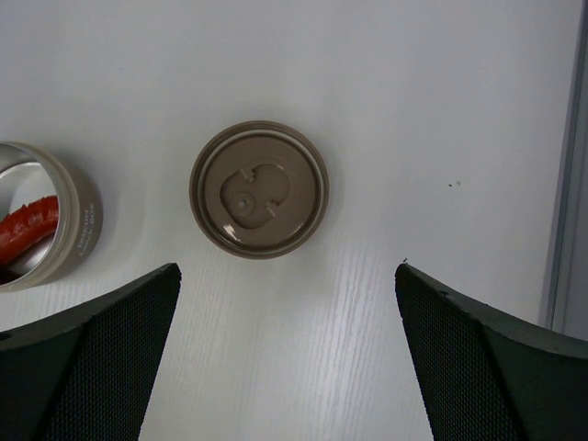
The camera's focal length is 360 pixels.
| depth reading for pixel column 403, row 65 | 0.33 m |
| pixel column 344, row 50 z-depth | 0.33 m |
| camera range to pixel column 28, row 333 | 0.08 m |
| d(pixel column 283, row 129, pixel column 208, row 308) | 0.17 m |
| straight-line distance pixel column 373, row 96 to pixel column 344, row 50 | 0.05 m |
